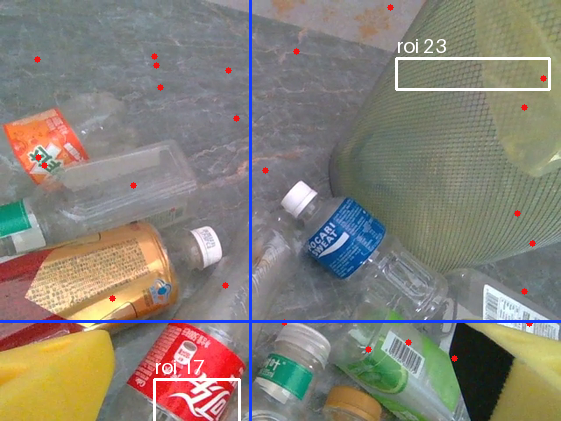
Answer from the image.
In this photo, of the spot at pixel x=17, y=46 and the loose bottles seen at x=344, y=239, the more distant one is the spot at pixel x=17, y=46.
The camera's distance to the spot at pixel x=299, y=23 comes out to 51.4cm.
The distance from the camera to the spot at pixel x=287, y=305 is 30.5cm.
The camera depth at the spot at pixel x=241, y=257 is 26.4cm.
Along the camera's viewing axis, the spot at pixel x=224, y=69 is 42.2cm out.
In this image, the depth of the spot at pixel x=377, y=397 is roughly 26.8cm.
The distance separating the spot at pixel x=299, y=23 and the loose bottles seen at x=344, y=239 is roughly 38.1cm.
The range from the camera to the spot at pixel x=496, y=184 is 22.0cm.
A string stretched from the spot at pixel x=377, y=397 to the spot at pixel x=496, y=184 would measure 18.1cm.
